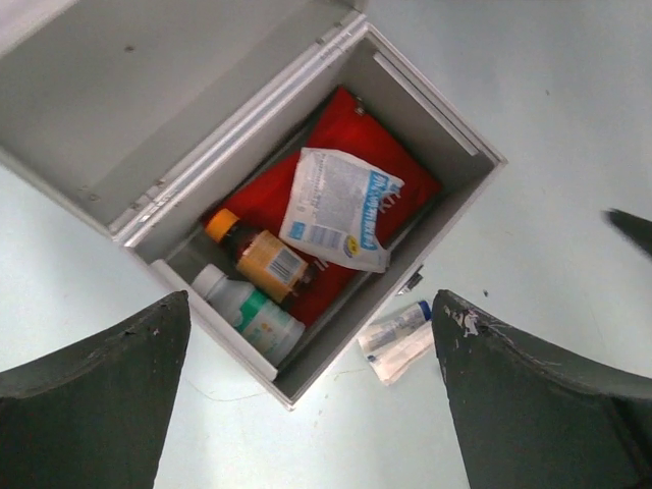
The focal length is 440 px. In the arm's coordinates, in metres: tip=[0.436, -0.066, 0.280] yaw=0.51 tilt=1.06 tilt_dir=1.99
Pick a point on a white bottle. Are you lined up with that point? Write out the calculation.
White bottle: pixel (267, 326)
Spot straight below the gripper: (269, 316)
Offset right in the image ≈ -0.001 m
Offset up in the image ≈ -0.008 m
Image right, in the arm's axes = (cos(yaw), sin(yaw)) = (cos(0.51), sin(0.51)) = (0.873, 0.488)
Image up, in the arm's axes = (-sin(yaw), cos(yaw)) = (-0.488, 0.873)
Move = offset right × image right + offset up × image up = -0.001 × (0.873, 0.488) + (-0.008) × (-0.488, 0.873) = (0.003, -0.007) m
Target = tip + move = (0.436, -0.066) + (0.003, -0.007) = (0.439, -0.073) m
Distance to move = √(0.003² + (-0.007)²) = 0.008 m
Lined up (within 0.02 m)? 0.008 < 0.02, so yes
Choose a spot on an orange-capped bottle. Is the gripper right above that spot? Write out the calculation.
Orange-capped bottle: pixel (270, 264)
Spot straight below the gripper: (269, 316)
Offset right in the image ≈ 0.001 m
Offset up in the image ≈ 0.042 m
Image right, in the arm's axes = (cos(yaw), sin(yaw)) = (cos(0.51), sin(0.51)) = (0.873, 0.488)
Image up, in the arm's axes = (-sin(yaw), cos(yaw)) = (-0.488, 0.873)
Move = offset right × image right + offset up × image up = 0.001 × (0.873, 0.488) + 0.042 × (-0.488, 0.873) = (-0.020, 0.037) m
Target = tip + move = (0.436, -0.066) + (-0.020, 0.037) = (0.416, -0.029) m
Distance to move = √((-0.020)² + 0.037²) = 0.042 m
Lined up (within 0.02 m)? 0.042 ≥ 0.02, so no
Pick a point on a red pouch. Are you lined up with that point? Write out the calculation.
Red pouch: pixel (347, 131)
Spot straight below the gripper: (269, 316)
Offset right in the image ≈ 0.067 m
Offset up in the image ≈ 0.162 m
Image right, in the arm's axes = (cos(yaw), sin(yaw)) = (cos(0.51), sin(0.51)) = (0.873, 0.488)
Image up, in the arm's axes = (-sin(yaw), cos(yaw)) = (-0.488, 0.873)
Move = offset right × image right + offset up × image up = 0.067 × (0.873, 0.488) + 0.162 × (-0.488, 0.873) = (-0.021, 0.174) m
Target = tip + move = (0.436, -0.066) + (-0.021, 0.174) = (0.415, 0.108) m
Distance to move = √((-0.021)² + 0.174²) = 0.175 m
Lined up (within 0.02 m)? 0.175 ≥ 0.02, so no
